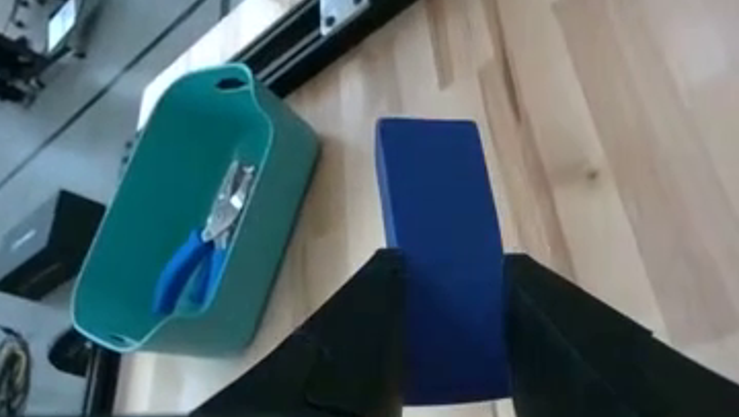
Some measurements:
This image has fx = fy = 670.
Query: Give the depth of the spot at pixel (x=111, y=339) relative to the camera. [m] Digits only.
Result: 0.457
Query: So which is further, the spot at pixel (x=138, y=35) or the spot at pixel (x=639, y=329)?
Result: spot at pixel (x=138, y=35)
Query: is the spot at pixel (x=282, y=122) more distant from the lens than the spot at pixel (x=157, y=48)
Result: no
Query: What's the camera's distance to the spot at pixel (x=11, y=138) (m)? Digits only.
Result: 4.113
Query: Determine whether the spot at pixel (x=276, y=296) is located at a distance greater than 0.31 m from the camera.
Result: yes
